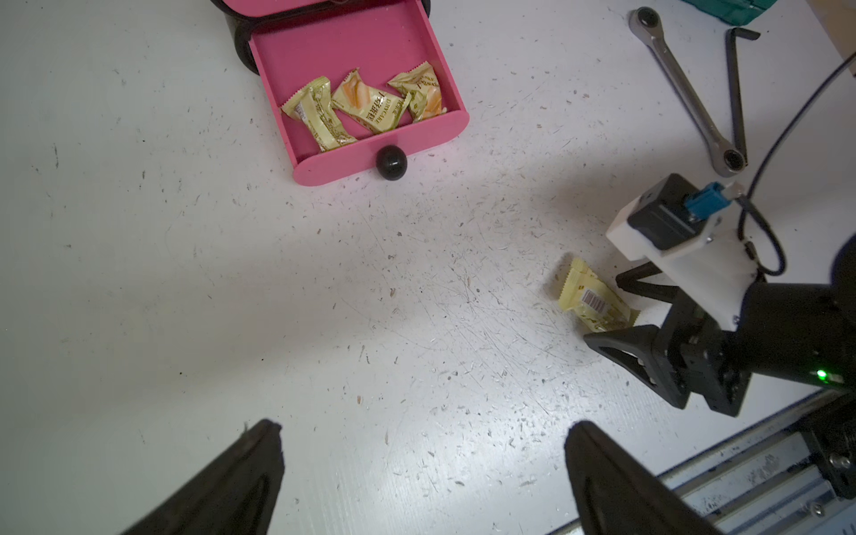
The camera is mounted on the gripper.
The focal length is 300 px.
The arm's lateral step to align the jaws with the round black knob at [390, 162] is 3.4 centimeters left.
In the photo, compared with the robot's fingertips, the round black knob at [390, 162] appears higher.
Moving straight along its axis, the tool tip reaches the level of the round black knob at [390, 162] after 23.0 centimeters.
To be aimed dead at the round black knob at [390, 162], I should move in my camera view up.
